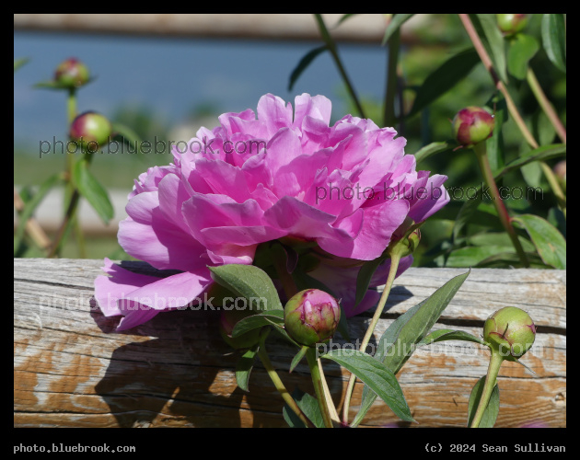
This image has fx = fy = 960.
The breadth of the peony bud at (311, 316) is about 0.02 m.
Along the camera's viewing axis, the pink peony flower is 0.41 m out.
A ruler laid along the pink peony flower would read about 0.15 m.
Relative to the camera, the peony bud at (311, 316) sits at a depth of 0.38 m.
